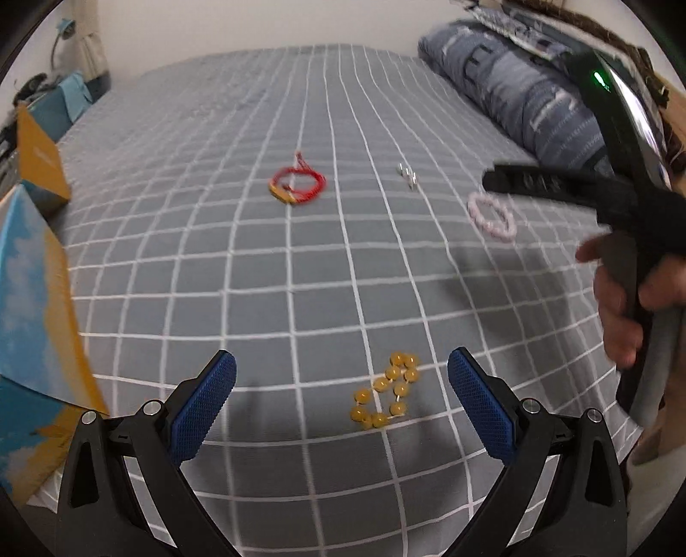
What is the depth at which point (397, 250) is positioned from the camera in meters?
0.23

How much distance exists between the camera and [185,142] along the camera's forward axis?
340mm

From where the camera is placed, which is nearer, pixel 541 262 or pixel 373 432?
pixel 373 432

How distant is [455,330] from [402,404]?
74 mm

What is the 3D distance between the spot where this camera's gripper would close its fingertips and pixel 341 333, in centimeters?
4.9

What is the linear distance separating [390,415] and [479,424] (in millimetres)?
85

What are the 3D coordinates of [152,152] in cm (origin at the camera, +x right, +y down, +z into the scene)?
(-31.9, -21.8, 32.1)

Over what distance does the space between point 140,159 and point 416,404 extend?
0.50 meters

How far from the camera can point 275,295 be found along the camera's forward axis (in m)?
0.19

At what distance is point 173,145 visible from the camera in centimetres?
33.6

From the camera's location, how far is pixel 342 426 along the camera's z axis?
144 millimetres

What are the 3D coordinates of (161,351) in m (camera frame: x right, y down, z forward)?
(-0.131, 0.051, 0.156)

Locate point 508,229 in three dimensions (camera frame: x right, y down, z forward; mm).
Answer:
(199, -63, 264)

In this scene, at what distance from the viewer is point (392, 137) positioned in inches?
15.16

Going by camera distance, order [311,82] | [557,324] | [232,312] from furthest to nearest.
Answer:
[311,82]
[557,324]
[232,312]

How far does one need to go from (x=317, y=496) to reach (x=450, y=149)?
0.48 metres

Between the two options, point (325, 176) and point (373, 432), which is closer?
point (373, 432)

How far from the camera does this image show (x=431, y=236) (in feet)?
0.80

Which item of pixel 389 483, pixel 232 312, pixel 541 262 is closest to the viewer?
pixel 389 483

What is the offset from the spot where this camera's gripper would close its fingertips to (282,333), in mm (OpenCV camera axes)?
(-40, 1, 45)

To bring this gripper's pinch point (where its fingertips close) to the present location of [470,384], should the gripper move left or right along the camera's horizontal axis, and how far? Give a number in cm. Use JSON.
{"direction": "right", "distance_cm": 4.9}

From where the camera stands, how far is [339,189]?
0.887 feet

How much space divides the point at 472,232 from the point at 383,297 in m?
0.14

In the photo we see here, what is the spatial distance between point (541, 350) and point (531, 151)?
574mm

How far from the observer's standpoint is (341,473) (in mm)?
126

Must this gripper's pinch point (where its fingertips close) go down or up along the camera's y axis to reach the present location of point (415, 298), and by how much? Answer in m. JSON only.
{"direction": "up", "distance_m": 0.021}

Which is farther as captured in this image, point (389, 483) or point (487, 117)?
point (487, 117)
